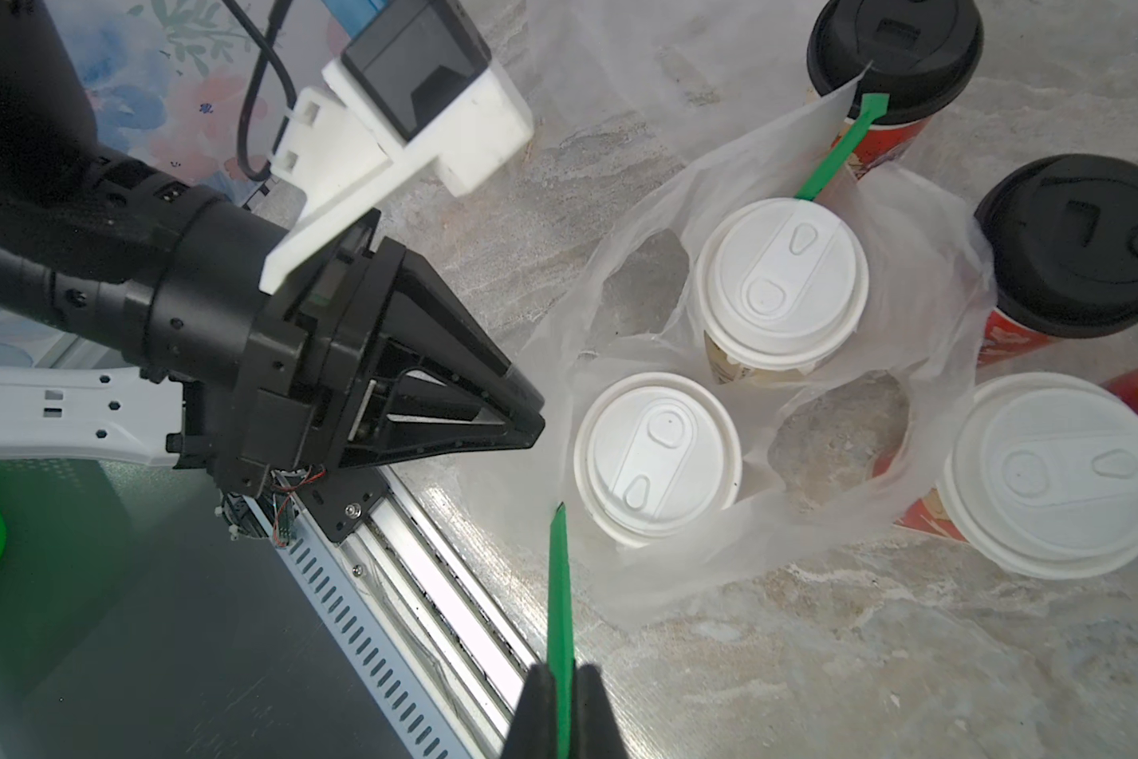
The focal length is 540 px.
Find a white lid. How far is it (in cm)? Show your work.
Position in the image: (1057, 471)
Edge pixels: (1020, 573), (1097, 387)
Apparent size = √((1097 - 1020)² + (573 - 387)²) = 201 px
Actual size ≈ 8.7 cm
Depth = focal length × actual size / apparent size = 540 × 8.7 / 201 = 23.4 cm
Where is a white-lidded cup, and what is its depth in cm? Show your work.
Position in the image: (659, 448)
Edge pixels: (580, 491), (729, 416)
Apparent size = √((729 - 580)² + (491 - 416)²) = 167 px
Actual size ≈ 8.8 cm
Depth = focal length × actual size / apparent size = 540 × 8.8 / 167 = 28.5 cm
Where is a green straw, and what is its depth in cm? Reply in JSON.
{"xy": [872, 108], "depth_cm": 25.5}
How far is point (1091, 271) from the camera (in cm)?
25.5
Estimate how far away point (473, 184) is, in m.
0.155
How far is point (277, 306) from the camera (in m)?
0.159
